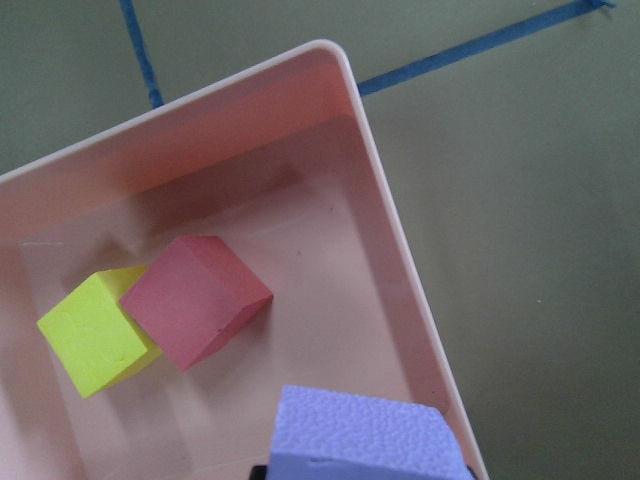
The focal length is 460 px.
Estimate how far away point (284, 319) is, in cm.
34.0
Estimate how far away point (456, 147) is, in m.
0.313
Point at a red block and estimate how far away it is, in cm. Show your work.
Location: (196, 295)
Edges: (153, 338), (236, 256)
Size in the image = sqrt((236 - 153)**2 + (338 - 256)**2) = 117 px
True size ~ 8.0 cm
Distance from the camera = focal length * true size / size in the image = 460 * 8.0 / 117 = 31.5 cm
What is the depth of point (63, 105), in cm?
37.8
